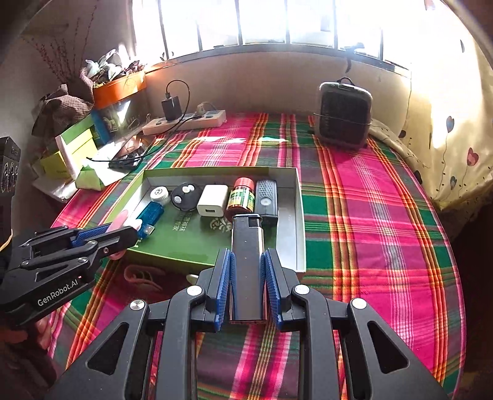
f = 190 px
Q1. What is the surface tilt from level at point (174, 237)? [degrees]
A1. 0

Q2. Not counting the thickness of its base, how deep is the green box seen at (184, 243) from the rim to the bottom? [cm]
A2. 3.3

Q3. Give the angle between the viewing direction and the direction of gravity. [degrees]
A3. 46

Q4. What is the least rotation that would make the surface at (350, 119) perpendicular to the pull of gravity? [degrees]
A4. 85

